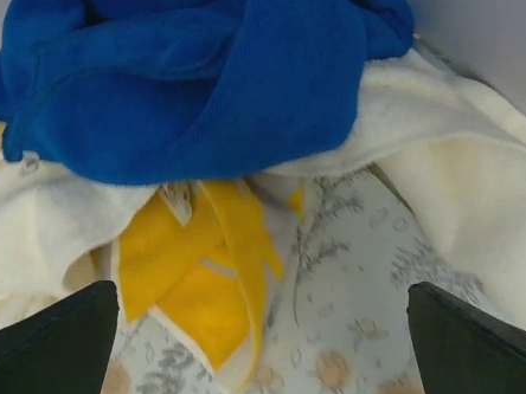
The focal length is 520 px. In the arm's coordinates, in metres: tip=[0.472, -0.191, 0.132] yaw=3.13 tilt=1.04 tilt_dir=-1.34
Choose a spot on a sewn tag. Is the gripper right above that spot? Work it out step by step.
Sewn tag: at (177, 201)
Going straight down, the gripper lands at: (356, 290)
Gap right in the image ~ -0.090 m
Gap up in the image ~ 0.048 m
Image right, in the arm's axes = (cos(yaw), sin(yaw)) = (cos(3.13), sin(3.13)) = (-1.000, 0.012)
Image up, in the arm's axes = (-sin(yaw), cos(yaw)) = (-0.012, -1.000)
Move = gap right * image right + gap up * image up = -0.090 * (-1.000, 0.012) + 0.048 * (-0.012, -1.000) = (0.089, -0.049) m
New position = tip + move = (0.472, -0.191) + (0.089, -0.049) = (0.561, -0.240) m
Length of the move = sqrt(0.089**2 + (-0.049)**2) = 0.102 m
Lined up (within 0.02 m)? 0.102 >= 0.02, so no
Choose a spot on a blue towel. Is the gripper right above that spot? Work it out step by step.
Blue towel: at (170, 72)
Going straight down, the gripper lands at: (356, 290)
Gap right in the image ~ -0.060 m
Gap up in the image ~ 0.093 m
Image right, in the arm's axes = (cos(yaw), sin(yaw)) = (cos(3.13), sin(3.13)) = (-1.000, 0.012)
Image up, in the arm's axes = (-sin(yaw), cos(yaw)) = (-0.012, -1.000)
Move = gap right * image right + gap up * image up = -0.060 * (-1.000, 0.012) + 0.093 * (-0.012, -1.000) = (0.059, -0.094) m
New position = tip + move = (0.472, -0.191) + (0.059, -0.094) = (0.531, -0.285) m
Length of the move = sqrt(0.059**2 + (-0.094)**2) = 0.111 m
Lined up (within 0.02 m)? 0.111 >= 0.02, so no
